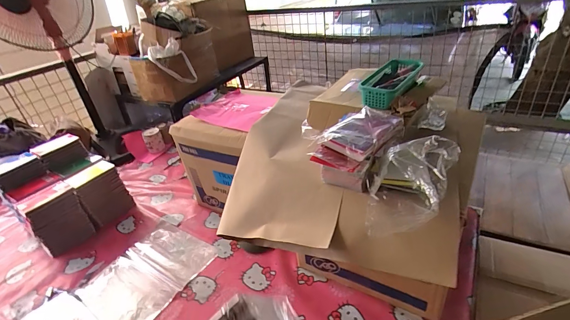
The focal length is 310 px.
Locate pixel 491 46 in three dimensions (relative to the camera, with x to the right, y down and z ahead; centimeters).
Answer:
(99.8, -54.8, 149.0)

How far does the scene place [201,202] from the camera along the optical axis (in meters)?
1.055

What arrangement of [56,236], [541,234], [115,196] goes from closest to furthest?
[56,236] < [115,196] < [541,234]

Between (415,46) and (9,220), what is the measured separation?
6.437ft

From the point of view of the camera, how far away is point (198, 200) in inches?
41.79

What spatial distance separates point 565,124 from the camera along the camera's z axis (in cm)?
149.5

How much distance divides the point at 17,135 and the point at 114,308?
0.918m

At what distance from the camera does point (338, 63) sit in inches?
78.97

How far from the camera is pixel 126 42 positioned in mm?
1501

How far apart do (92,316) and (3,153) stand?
0.867 m

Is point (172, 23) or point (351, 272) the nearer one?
point (351, 272)

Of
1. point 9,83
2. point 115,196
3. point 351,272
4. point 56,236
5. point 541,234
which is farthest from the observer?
point 9,83

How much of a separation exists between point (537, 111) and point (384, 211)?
152.7cm

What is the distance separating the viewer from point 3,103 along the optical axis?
1.316 metres

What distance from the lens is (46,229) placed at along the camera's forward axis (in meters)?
0.913

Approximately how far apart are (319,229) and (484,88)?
4.918 feet

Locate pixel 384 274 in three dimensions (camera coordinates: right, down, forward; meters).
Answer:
(0.214, 0.246, 0.663)

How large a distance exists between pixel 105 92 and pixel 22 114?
380 millimetres

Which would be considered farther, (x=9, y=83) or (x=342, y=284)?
(x=9, y=83)

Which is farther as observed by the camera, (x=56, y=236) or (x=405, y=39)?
(x=405, y=39)

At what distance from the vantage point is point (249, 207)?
650mm

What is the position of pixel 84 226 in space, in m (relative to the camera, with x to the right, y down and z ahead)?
(-0.625, 0.208, 0.964)

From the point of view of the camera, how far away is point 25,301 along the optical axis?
798mm
